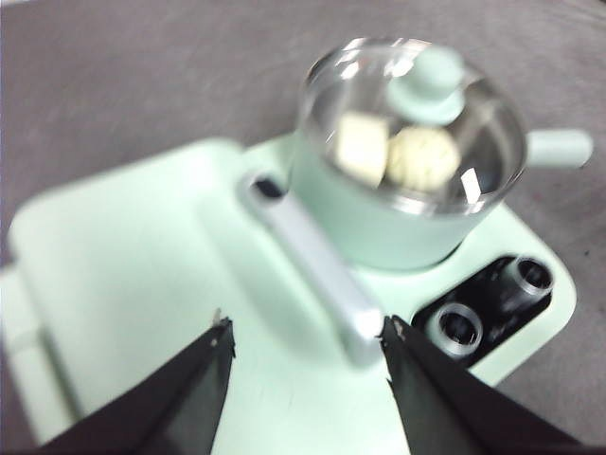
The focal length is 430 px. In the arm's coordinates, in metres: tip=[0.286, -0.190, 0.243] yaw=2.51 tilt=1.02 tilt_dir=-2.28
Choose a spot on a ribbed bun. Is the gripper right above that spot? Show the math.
Ribbed bun: at (424, 158)
Going straight down, the gripper lands at: (281, 435)
Error right in the image ≈ 0.093 m
Error up in the image ≈ 0.176 m
Image right, in the arm's axes = (cos(yaw), sin(yaw)) = (cos(2.51), sin(2.51)) = (-0.807, 0.590)
Image up, in the arm's axes = (-sin(yaw), cos(yaw)) = (-0.590, -0.807)
Move = error right × image right + error up × image up = 0.093 × (-0.807, 0.590) + 0.176 × (-0.590, -0.807) = (-0.179, -0.087) m
New position = tip + move = (0.286, -0.190) + (-0.179, -0.087) = (0.107, -0.277) m
Distance to move = √((-0.179)² + (-0.087)²) = 0.199 m
Lined up (within 0.02 m)? 0.199 ≥ 0.02, so no
